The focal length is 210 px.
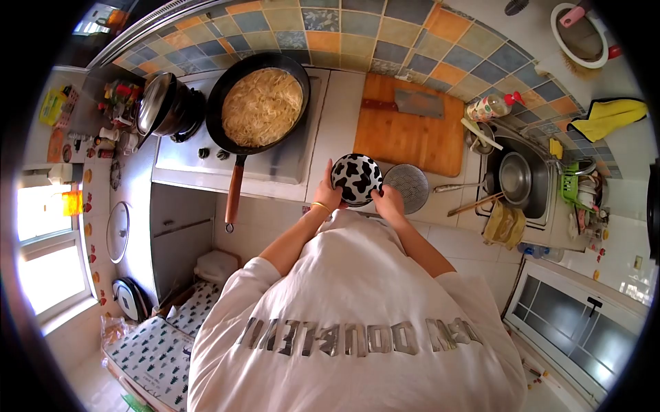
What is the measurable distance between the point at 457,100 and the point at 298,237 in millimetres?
735

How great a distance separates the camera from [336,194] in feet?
1.722

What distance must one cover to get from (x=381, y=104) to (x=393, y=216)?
15.08 inches

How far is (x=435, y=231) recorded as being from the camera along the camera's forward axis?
4.809ft

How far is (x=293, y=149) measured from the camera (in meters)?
0.723

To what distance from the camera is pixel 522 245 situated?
160.8 cm

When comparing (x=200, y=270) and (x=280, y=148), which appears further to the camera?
(x=200, y=270)

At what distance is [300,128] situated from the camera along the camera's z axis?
0.698m

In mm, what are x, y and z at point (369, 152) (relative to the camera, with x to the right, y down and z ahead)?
(94, -192, 658)

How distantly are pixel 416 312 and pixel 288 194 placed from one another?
0.551 metres

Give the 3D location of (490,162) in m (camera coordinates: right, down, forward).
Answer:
(0.840, -0.278, 0.946)

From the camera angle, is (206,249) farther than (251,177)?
Yes

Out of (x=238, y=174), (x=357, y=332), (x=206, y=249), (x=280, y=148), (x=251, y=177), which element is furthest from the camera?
(x=206, y=249)

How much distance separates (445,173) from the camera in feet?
2.224

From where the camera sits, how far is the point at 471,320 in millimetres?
222

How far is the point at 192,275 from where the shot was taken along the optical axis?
1037mm

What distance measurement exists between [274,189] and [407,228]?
17.52 inches

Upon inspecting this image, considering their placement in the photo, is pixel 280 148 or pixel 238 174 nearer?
pixel 238 174

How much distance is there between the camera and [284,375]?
15.0 cm

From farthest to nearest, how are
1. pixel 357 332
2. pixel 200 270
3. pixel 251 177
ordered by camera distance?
1. pixel 200 270
2. pixel 251 177
3. pixel 357 332

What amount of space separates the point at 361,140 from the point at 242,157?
0.371 meters

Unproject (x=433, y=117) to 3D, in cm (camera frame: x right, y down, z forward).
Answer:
(32.4, -32.8, 63.6)

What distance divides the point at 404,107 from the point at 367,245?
52.3cm
